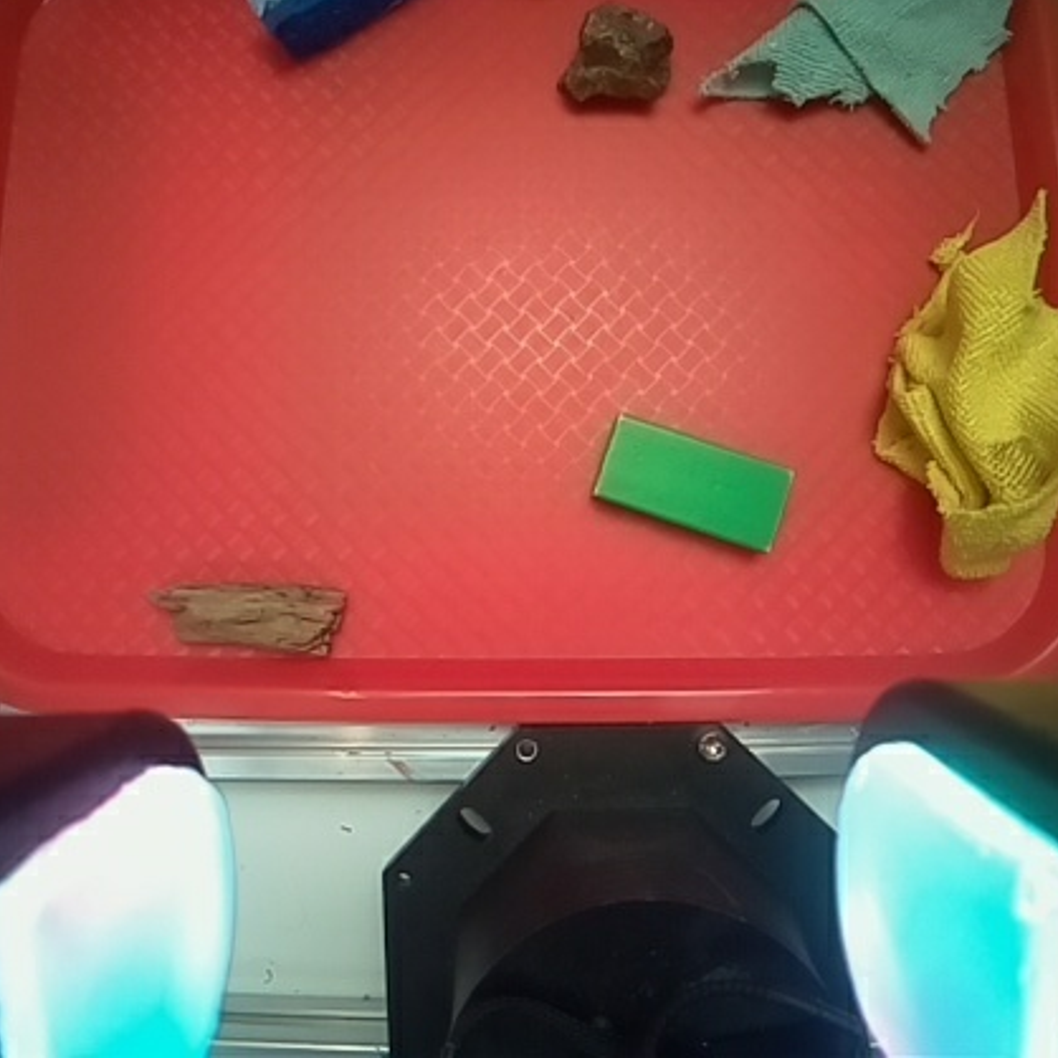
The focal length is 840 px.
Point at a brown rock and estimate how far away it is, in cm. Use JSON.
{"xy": [616, 56], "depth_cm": 29.4}
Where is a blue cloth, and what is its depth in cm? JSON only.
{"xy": [879, 16], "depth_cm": 28.6}
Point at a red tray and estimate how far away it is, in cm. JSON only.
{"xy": [492, 666], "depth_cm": 28.8}
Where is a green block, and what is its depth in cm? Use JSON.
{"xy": [694, 482], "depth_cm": 28.4}
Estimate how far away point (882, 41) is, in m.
0.289
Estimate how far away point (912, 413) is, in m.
0.277
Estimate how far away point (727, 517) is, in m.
0.283
